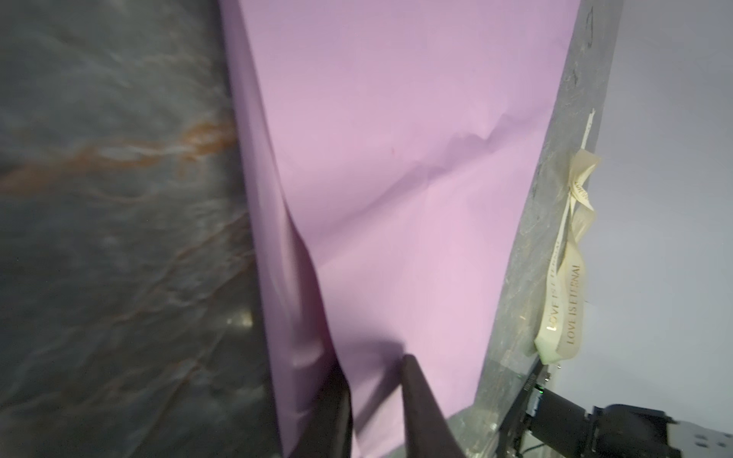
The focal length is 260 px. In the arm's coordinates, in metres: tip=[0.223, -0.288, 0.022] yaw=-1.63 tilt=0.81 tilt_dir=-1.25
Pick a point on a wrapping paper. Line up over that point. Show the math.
Wrapping paper: at (395, 99)
Spot straight below the gripper: (352, 361)
Offset right in the image ≈ 0.001 m
Offset up in the image ≈ 0.086 m
Image right, in the arm's axes = (cos(yaw), sin(yaw)) = (cos(-1.63), sin(-1.63)) = (-0.059, -0.998)
Image up, in the arm's axes = (-sin(yaw), cos(yaw)) = (0.998, -0.059)
Move = offset right · image right + offset up · image up = 0.001 · (-0.059, -0.998) + 0.086 · (0.998, -0.059) = (0.086, -0.006) m
Goal = tip + move = (0.223, -0.288) + (0.086, -0.006) = (0.309, -0.294) m
Length of the move = √(0.086² + (-0.006)²) = 0.086 m
Already lined up (within 0.02 m)? 0.086 ≥ 0.02, so no
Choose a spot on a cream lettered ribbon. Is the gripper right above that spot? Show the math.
Cream lettered ribbon: at (558, 336)
Spot straight below the gripper: (352, 361)
Offset right in the image ≈ 0.321 m
Offset up in the image ≈ -0.126 m (measured in the arm's xy plane; from this camera angle, the point appears above the landing spot)
Image right, in the arm's axes = (cos(yaw), sin(yaw)) = (cos(-1.63), sin(-1.63)) = (-0.059, -0.998)
Image up, in the arm's axes = (-sin(yaw), cos(yaw)) = (0.998, -0.059)
Move = offset right · image right + offset up · image up = 0.321 · (-0.059, -0.998) + (-0.126) · (0.998, -0.059) = (-0.145, -0.313) m
Goal = tip + move = (0.223, -0.288) + (-0.145, -0.313) = (0.078, -0.601) m
Length of the move = √((-0.145)² + (-0.313)²) = 0.345 m
Lined up (within 0.02 m)? 0.345 ≥ 0.02, so no
